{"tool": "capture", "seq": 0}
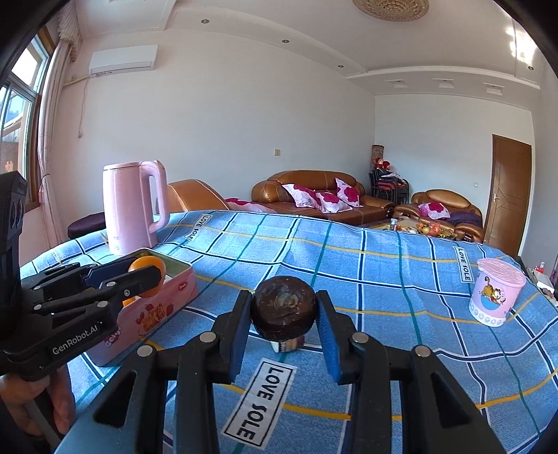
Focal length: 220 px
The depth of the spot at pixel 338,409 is 0.14 meters.
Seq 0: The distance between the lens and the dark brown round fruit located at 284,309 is 0.10 meters.
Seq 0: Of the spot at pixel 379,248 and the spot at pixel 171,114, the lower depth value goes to the spot at pixel 379,248.
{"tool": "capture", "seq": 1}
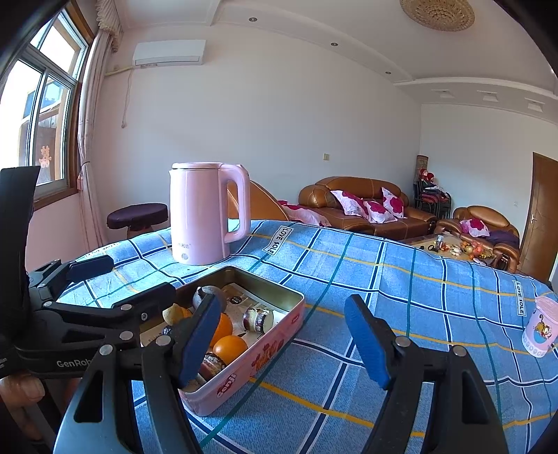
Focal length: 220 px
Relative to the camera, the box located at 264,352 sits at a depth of 0.21 meters.
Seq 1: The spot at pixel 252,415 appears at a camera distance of 0.15 meters.
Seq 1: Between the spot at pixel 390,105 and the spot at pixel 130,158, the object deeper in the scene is the spot at pixel 390,105.
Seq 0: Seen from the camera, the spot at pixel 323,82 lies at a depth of 2.86 meters.
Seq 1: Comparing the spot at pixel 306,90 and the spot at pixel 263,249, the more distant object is the spot at pixel 306,90.
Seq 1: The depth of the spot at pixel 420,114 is 3.33 meters.
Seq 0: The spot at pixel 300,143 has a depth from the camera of 2.96 meters.
